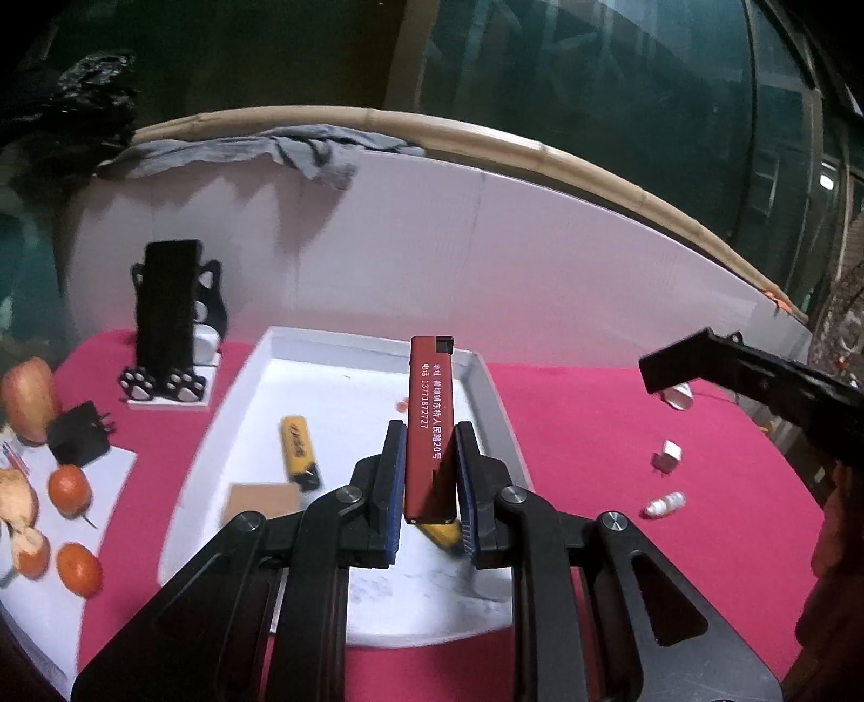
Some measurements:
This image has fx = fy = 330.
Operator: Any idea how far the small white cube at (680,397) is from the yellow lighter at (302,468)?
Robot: 56 centimetres
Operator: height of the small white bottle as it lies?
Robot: 2 centimetres
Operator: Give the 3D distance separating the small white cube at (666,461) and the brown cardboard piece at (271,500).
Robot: 41 centimetres
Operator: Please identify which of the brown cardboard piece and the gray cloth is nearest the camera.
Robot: the brown cardboard piece
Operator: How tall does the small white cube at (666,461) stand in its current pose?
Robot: 3 centimetres
